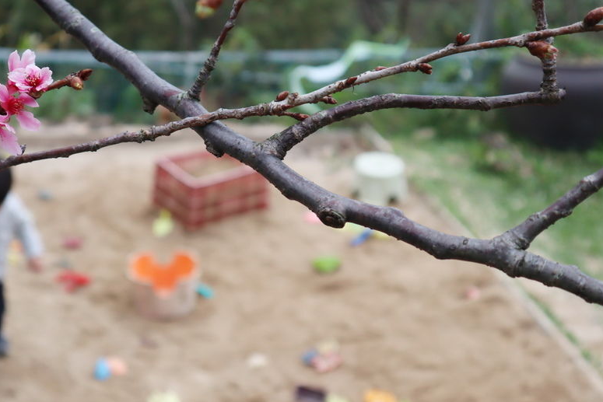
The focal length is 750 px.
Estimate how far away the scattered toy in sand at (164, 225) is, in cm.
547.3
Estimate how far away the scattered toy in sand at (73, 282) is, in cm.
476.6
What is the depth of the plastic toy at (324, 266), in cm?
496.5
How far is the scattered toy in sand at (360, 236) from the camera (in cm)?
530.9
